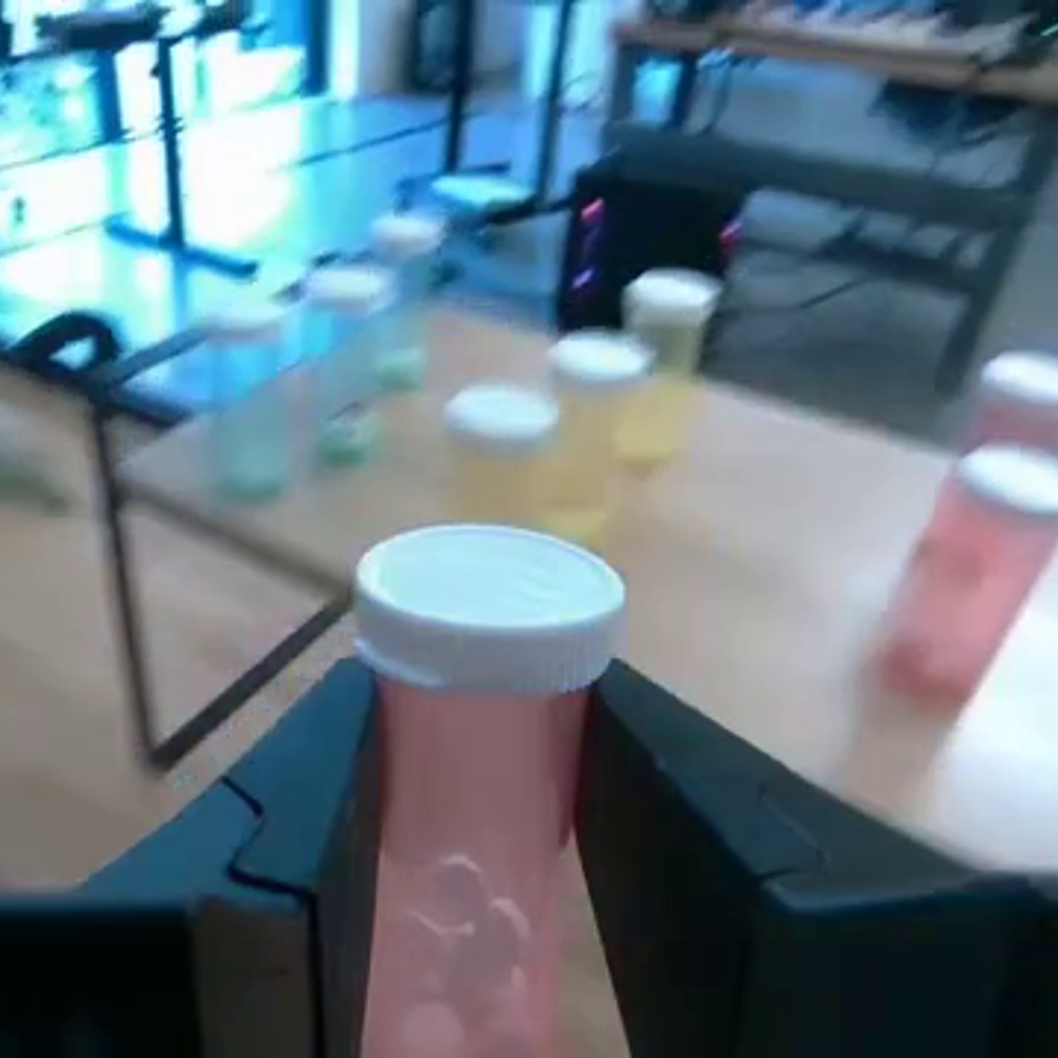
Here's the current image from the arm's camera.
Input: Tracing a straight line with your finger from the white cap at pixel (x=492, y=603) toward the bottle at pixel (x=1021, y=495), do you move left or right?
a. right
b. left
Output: a
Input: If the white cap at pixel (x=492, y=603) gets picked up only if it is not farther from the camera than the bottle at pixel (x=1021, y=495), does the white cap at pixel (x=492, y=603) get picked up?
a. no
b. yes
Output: b
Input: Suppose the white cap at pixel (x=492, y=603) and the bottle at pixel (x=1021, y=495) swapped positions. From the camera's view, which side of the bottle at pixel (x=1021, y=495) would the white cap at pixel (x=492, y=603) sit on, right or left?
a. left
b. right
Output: b
